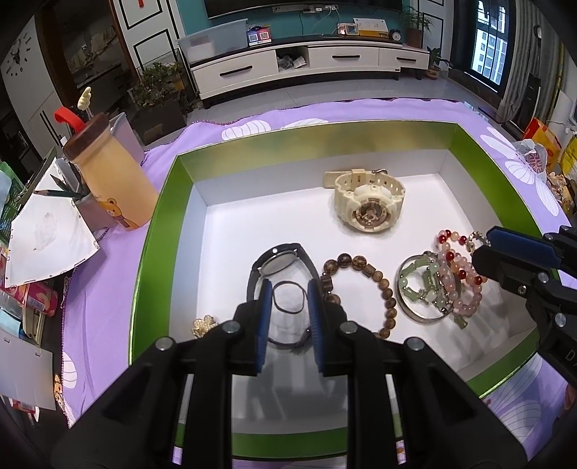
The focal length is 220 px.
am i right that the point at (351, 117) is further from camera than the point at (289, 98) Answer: No.
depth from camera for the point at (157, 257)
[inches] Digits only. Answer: 5.0
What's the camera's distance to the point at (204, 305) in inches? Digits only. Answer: 6.5
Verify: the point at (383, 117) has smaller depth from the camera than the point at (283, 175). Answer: No.
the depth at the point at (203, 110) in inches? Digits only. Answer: 56.8
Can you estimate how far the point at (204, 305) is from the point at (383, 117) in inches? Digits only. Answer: 14.0
